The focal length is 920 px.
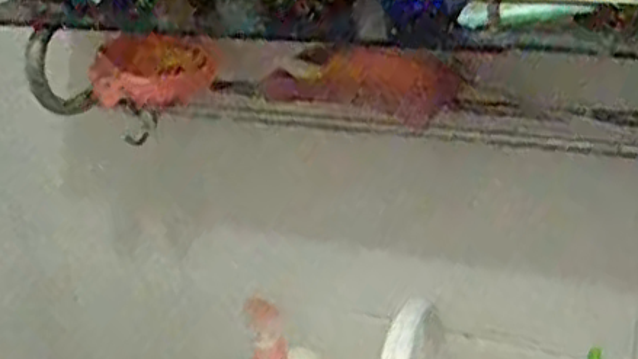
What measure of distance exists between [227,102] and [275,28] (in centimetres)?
10.1

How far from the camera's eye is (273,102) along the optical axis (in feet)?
2.349

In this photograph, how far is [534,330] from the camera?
785mm

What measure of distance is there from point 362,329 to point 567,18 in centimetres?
44.2

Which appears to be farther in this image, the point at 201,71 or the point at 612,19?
the point at 201,71

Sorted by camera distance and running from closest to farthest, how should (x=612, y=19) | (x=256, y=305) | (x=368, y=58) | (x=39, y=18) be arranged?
(x=612, y=19) < (x=368, y=58) < (x=39, y=18) < (x=256, y=305)

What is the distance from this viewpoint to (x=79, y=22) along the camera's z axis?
0.707m

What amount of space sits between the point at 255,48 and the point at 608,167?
0.269 meters

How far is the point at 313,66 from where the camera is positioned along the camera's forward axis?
67.0cm

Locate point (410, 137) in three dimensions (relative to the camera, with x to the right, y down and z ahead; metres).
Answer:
(0.067, -0.031, 0.671)

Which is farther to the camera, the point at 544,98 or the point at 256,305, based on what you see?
the point at 256,305

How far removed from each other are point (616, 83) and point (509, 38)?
7.0 centimetres

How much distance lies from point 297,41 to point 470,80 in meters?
0.135

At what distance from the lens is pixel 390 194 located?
0.751 meters

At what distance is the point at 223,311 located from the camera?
0.939 meters

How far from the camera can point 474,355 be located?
32.63 inches

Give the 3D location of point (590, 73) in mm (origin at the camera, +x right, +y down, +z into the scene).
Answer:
(163, -64, 542)

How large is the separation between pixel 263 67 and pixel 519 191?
0.213m

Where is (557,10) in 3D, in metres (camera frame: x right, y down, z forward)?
(0.137, -0.097, 0.522)

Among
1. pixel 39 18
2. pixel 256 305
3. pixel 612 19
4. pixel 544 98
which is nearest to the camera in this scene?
pixel 612 19

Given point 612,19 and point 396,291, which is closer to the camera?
point 612,19

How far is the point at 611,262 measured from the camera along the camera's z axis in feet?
2.270

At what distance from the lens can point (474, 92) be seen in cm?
60.3
